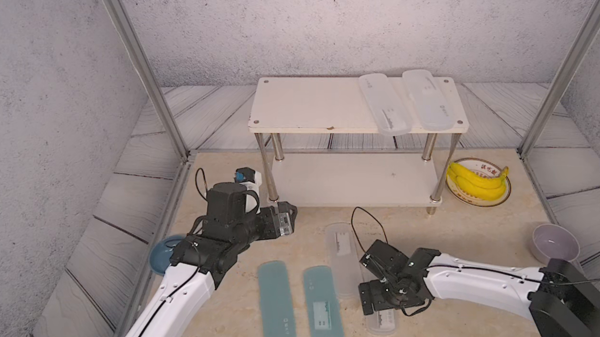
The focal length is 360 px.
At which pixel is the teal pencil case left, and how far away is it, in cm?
(279, 326), 84.6 cm
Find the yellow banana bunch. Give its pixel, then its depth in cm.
(478, 186), 106.2 cm
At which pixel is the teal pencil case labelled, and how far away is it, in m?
(323, 305), 0.876 m
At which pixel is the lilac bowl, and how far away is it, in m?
(550, 234), 0.949 m
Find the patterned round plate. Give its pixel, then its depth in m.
(482, 168), 1.176 m
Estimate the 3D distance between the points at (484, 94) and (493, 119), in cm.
11.2
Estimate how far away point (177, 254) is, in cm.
54.1
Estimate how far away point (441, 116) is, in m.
0.813
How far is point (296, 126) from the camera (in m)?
0.808
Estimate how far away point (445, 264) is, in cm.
60.0
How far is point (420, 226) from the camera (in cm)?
104.8
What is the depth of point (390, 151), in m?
1.261
